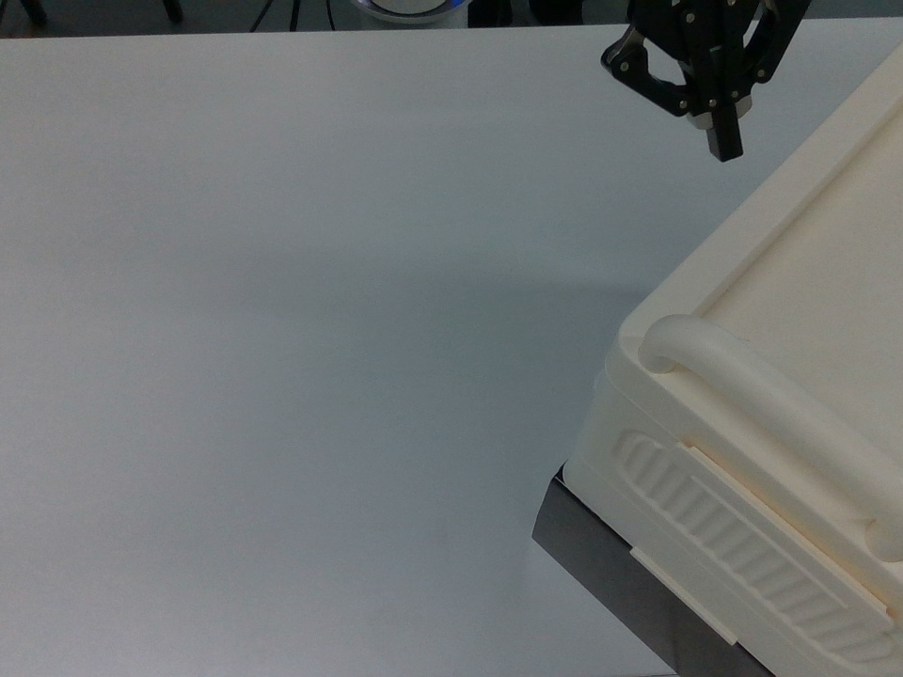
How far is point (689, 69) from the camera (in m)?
0.507
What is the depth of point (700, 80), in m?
0.509
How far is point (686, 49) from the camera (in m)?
0.496
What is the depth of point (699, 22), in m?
0.484
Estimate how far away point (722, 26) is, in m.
0.492
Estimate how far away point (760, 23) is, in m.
0.517
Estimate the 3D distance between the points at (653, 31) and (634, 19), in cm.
1.3
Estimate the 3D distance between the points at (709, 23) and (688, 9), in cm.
2.2
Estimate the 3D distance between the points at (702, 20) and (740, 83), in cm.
4.9
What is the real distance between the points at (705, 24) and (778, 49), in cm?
5.0
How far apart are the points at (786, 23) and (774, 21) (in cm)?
0.7
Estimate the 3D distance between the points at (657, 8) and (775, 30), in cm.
7.5
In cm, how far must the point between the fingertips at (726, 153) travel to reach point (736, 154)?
1.2
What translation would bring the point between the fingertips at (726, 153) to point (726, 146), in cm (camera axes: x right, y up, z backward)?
-0.4, 0.2, 1.5
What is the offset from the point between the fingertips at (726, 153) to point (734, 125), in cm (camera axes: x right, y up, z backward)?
-0.2, 1.3, 2.2
